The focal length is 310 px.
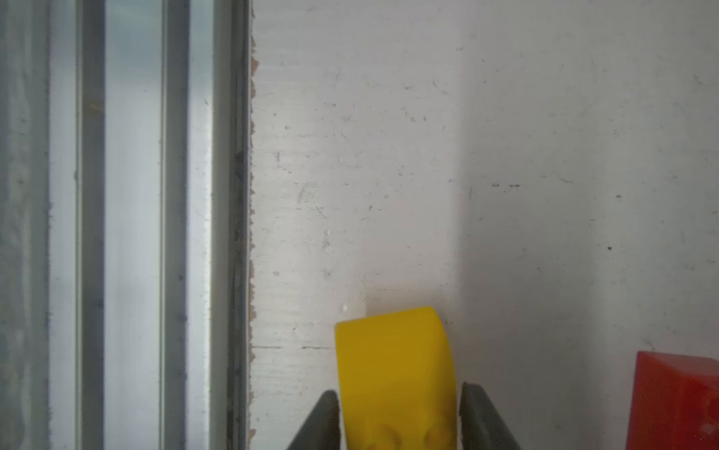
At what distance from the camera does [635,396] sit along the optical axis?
11.5 centimetres

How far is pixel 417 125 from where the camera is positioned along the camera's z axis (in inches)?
4.56

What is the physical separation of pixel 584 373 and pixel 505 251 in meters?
0.054

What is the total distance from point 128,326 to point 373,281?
91mm

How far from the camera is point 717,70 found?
113 mm

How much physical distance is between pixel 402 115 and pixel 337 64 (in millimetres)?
30

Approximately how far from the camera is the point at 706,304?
0.116m

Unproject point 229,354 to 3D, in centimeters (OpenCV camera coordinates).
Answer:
(-4.9, 4.6, 12.2)

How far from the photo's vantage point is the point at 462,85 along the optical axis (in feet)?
0.378

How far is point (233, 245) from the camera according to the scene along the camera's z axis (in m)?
0.121

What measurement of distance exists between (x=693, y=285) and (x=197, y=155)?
19.5 centimetres

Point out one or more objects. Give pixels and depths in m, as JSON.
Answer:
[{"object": "yellow lego brick", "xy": [396, 352], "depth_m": 0.090}]

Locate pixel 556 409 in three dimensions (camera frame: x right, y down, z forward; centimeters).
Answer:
(7.6, 6.6, 11.8)

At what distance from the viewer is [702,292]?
0.115m

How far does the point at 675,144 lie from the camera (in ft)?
0.374
